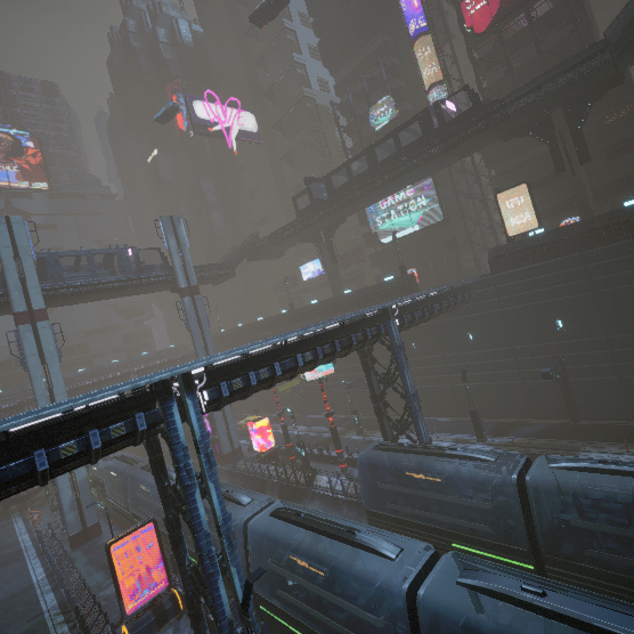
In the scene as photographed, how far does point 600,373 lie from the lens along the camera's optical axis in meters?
26.6

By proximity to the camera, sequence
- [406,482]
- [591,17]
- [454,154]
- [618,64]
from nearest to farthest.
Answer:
1. [406,482]
2. [618,64]
3. [454,154]
4. [591,17]

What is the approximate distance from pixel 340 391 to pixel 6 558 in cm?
3395

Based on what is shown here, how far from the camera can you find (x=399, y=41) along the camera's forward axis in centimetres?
4611

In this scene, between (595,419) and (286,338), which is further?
(595,419)

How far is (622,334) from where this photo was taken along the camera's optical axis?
25448 millimetres

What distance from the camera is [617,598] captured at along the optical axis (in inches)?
499

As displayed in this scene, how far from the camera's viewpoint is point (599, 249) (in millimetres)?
25175

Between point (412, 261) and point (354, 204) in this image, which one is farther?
point (412, 261)

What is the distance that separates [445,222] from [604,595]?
123 ft

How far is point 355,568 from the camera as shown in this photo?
1385cm

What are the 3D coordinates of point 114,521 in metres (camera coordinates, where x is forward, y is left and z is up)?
(33.00, 18.43, -18.54)

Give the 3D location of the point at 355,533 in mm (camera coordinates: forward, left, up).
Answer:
(12601, -1254, -7243)

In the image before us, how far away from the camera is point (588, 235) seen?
25.7 m

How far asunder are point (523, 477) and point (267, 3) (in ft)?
145

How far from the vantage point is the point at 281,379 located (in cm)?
1622

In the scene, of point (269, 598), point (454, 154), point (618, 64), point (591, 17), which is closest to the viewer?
point (269, 598)

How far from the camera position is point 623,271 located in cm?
2467

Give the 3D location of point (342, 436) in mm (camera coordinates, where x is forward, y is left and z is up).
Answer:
(37828, -2534, -12098)

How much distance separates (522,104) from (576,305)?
15136 mm

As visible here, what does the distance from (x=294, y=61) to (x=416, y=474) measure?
64.5 metres

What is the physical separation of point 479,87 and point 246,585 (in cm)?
4335

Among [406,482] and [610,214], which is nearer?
[406,482]
